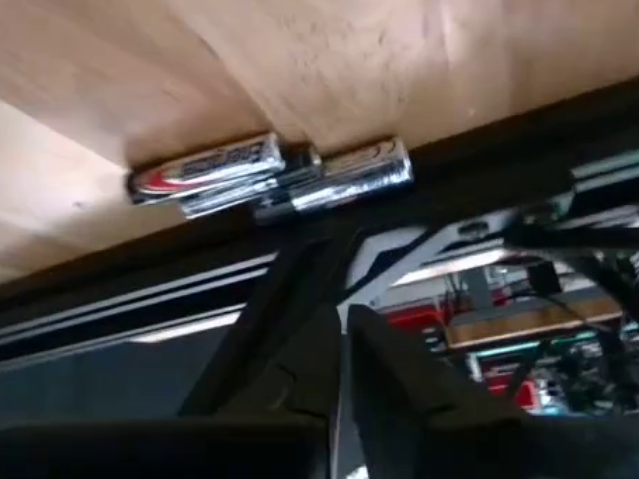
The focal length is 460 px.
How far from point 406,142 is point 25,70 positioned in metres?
0.101

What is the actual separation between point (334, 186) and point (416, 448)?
0.294 feet

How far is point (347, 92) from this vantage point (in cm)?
11.8

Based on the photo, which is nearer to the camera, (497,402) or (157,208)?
(497,402)

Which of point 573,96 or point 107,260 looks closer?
point 573,96

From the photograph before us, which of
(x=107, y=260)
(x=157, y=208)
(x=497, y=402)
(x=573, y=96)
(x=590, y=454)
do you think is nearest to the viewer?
(x=590, y=454)

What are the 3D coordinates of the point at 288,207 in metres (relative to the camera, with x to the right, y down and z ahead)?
(-0.010, -0.010, 0.148)

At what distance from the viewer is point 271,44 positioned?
0.323ft

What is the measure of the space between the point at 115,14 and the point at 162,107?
0.092 feet

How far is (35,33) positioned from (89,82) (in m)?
0.015

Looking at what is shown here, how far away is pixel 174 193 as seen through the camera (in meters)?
0.131

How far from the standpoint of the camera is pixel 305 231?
6.09 inches

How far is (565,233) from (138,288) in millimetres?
147

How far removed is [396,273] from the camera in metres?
0.144

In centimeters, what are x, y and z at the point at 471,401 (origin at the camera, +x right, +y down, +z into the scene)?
(2.0, 2.2, 6.2)

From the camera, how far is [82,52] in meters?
0.091

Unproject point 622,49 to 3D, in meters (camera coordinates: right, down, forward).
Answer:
(0.077, -0.048, 0.118)

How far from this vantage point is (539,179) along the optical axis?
13.5 centimetres

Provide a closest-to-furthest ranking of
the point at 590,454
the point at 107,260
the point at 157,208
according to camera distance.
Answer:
the point at 590,454 → the point at 157,208 → the point at 107,260

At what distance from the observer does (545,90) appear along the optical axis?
12.9 cm

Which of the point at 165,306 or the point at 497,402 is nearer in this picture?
the point at 497,402

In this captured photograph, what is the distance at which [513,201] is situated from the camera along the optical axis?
0.134 meters

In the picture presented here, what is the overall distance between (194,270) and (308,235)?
0.046m
